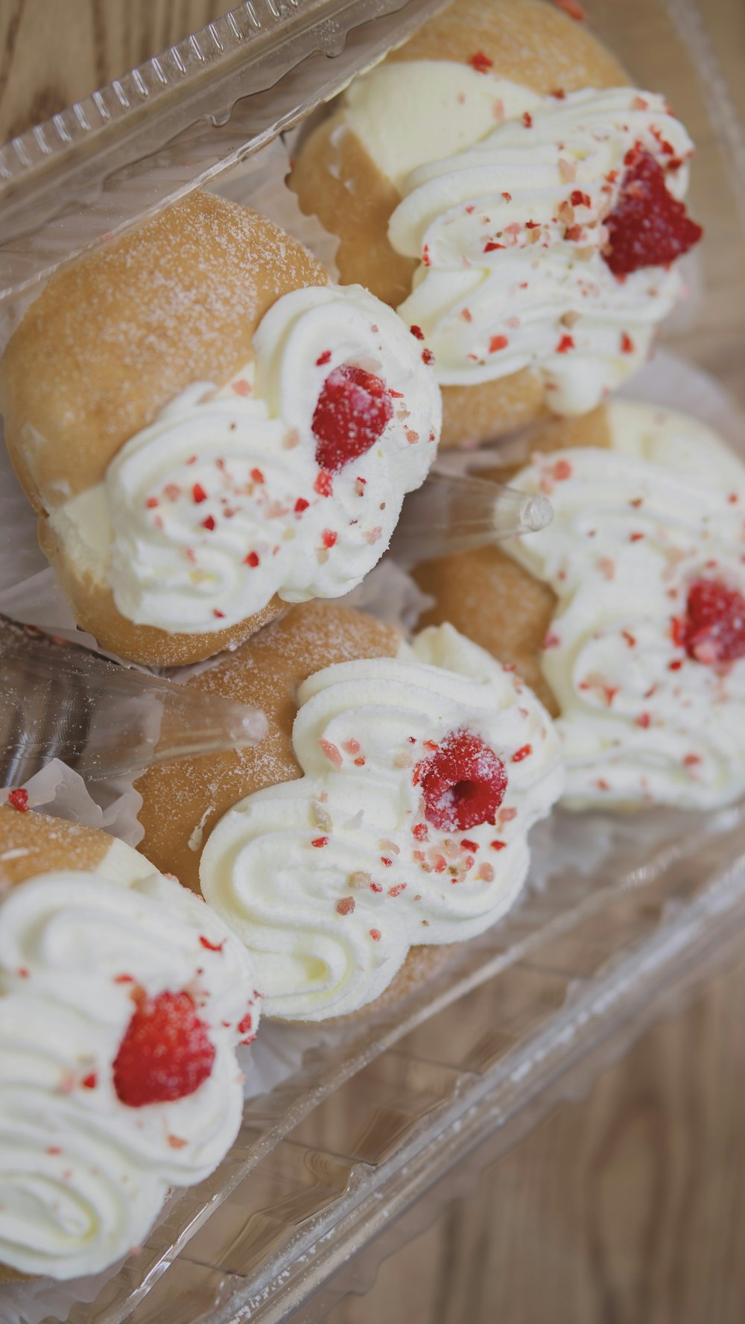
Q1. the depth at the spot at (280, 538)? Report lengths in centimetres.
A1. About 26.6 cm from the camera.

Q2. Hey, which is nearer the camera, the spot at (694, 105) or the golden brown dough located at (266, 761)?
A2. The golden brown dough located at (266, 761), I think.

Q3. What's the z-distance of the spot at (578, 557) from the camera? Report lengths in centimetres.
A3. The spot at (578, 557) sits about 31.8 cm away.

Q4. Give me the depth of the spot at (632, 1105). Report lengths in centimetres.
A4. Estimated at 40.7 cm.

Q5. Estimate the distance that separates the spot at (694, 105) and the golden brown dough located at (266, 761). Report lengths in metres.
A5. Just about 0.192 m.

